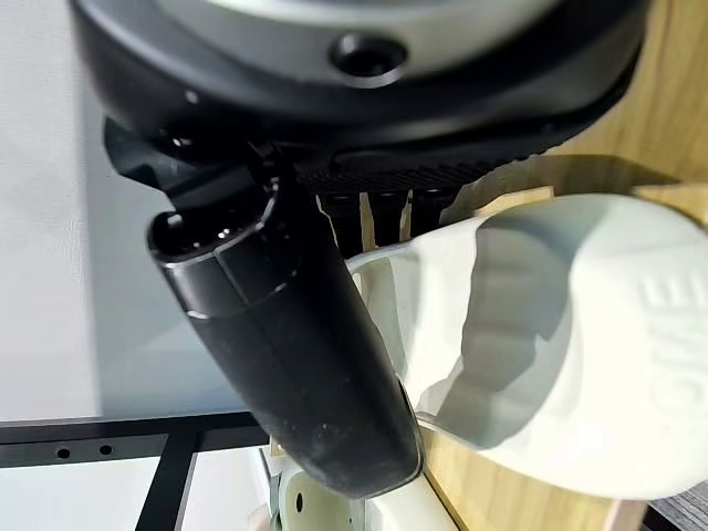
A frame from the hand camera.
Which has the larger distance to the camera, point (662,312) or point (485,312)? Point (485,312)
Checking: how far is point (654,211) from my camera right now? About 77mm
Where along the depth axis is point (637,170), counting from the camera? About 97mm
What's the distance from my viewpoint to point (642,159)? About 96mm
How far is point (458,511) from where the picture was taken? About 157mm
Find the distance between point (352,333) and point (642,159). About 99mm
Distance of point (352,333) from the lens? About 68mm
